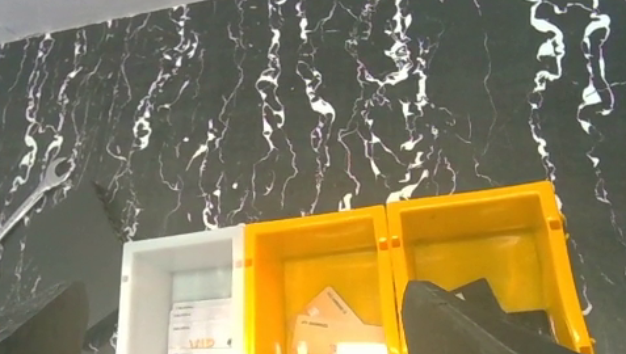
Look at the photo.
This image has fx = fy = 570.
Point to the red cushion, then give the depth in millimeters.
no red cushion visible

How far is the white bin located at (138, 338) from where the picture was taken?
approximately 486 mm

